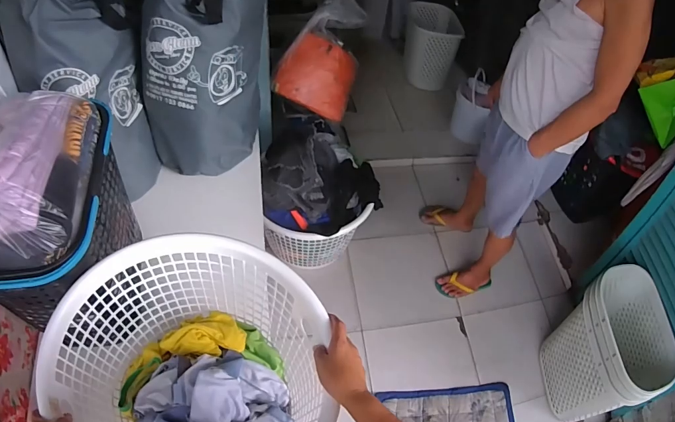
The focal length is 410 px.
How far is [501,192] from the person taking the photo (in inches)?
40.62

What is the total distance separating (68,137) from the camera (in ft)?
1.940

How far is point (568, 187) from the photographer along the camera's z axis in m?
1.652

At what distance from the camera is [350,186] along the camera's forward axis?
53.02 inches

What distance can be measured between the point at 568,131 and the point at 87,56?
1.087 metres

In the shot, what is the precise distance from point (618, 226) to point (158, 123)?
5.570 ft

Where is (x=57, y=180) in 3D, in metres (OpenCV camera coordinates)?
(-0.433, -0.045, 0.521)

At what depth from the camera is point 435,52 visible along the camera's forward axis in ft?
6.440

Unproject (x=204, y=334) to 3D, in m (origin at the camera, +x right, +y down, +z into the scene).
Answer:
(-0.241, 0.231, 0.698)

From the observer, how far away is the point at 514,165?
0.951 meters

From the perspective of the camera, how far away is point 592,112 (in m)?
0.739

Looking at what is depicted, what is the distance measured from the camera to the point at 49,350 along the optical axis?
0.472 metres

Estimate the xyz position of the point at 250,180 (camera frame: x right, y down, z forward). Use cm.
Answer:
(-24.9, -8.7, 114.7)

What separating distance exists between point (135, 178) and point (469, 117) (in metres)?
1.499

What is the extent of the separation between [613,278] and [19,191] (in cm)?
161.6

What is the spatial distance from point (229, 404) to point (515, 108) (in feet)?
2.972

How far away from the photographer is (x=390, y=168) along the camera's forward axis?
5.956 ft
